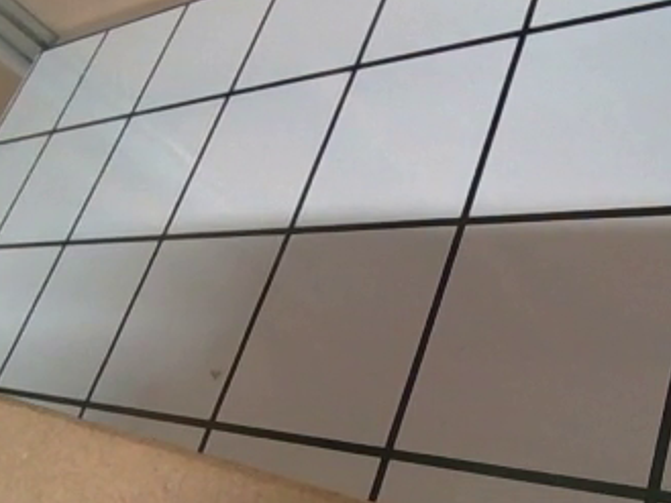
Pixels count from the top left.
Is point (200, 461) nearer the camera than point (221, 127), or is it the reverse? point (200, 461)
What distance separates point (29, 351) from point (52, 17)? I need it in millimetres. approx. 392 mm
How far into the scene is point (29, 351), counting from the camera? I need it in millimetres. approx. 487 mm
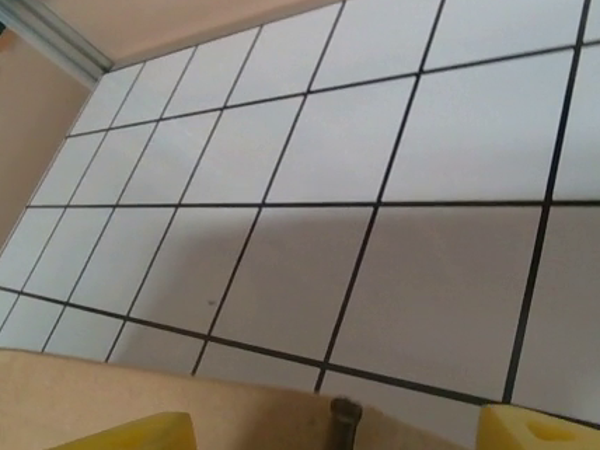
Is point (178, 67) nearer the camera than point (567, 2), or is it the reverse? point (567, 2)
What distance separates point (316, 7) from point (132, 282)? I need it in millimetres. approx. 284 mm
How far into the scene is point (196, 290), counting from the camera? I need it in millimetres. approx. 396 mm
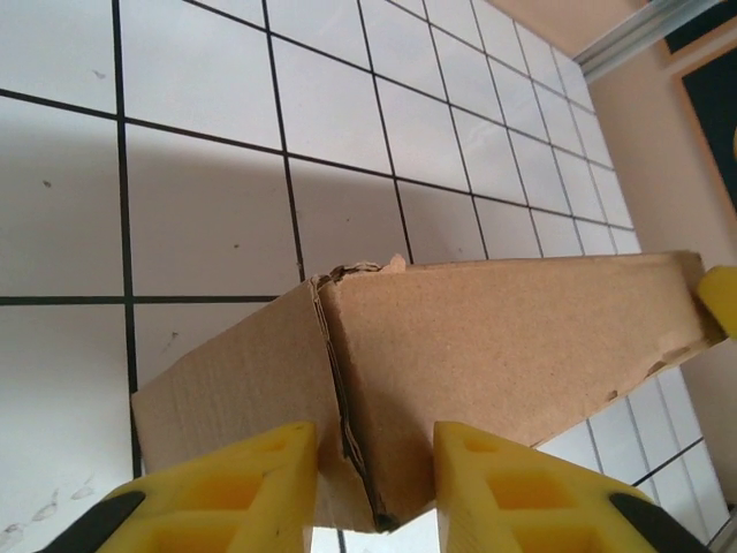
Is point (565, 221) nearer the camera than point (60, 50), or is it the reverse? point (60, 50)
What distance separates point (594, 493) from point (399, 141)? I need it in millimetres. approx. 354 mm
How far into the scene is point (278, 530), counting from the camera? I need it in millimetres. approx. 60 mm
